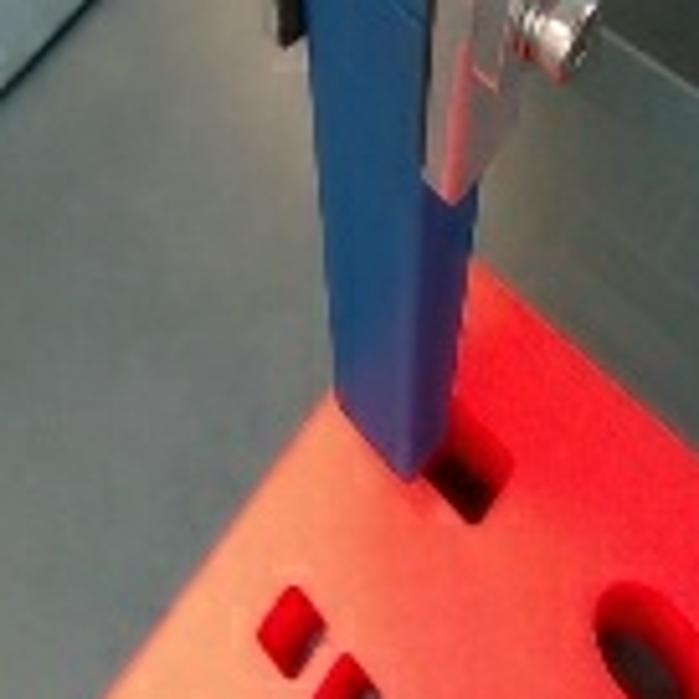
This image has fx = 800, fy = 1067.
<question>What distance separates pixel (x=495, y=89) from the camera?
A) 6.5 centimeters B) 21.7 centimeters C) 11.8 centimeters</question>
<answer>C) 11.8 centimeters</answer>
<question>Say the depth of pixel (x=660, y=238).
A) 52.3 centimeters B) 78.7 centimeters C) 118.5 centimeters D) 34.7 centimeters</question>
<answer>D) 34.7 centimeters</answer>
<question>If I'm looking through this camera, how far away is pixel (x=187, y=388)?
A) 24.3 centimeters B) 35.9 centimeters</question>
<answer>B) 35.9 centimeters</answer>
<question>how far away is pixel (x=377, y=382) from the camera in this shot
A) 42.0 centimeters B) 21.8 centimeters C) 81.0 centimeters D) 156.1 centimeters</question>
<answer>B) 21.8 centimeters</answer>
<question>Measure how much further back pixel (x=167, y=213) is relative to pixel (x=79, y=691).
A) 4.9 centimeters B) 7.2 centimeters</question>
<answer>B) 7.2 centimeters</answer>
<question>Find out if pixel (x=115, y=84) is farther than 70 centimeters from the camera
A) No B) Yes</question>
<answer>A) No</answer>
